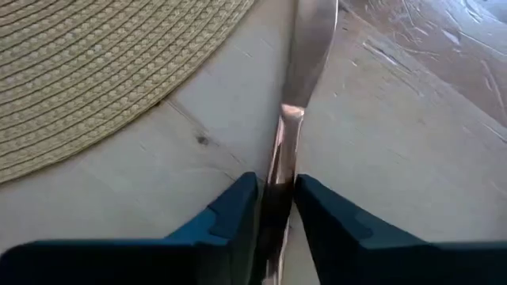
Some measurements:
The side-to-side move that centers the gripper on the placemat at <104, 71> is 7 centimetres left.
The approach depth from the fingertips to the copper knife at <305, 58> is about 2 centimetres.
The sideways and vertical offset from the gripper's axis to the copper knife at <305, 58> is 1 centimetre right and 5 centimetres up.
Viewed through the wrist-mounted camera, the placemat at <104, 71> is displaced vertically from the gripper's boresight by 5 centimetres up.
